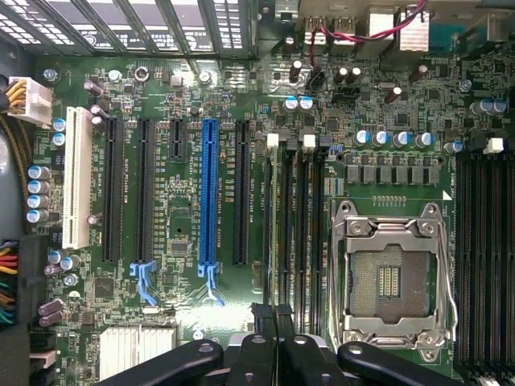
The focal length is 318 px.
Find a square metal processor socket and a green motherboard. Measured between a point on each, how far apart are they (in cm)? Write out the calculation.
Square metal processor socket: at (391, 278), depth ~ 20.2 cm
Green motherboard: at (185, 96), depth ~ 20.5 cm
Offset across the image ~ 17.7 cm
Depth offset = 20.5 - 20.2 = 0.3 cm
Total distance = sqrt(offset across the image**2 + depth offset**2) = sqrt(17.7**2 + 0.3**2) = 17.7 cm
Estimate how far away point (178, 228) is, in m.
0.20
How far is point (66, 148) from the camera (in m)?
0.19
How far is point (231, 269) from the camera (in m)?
0.20
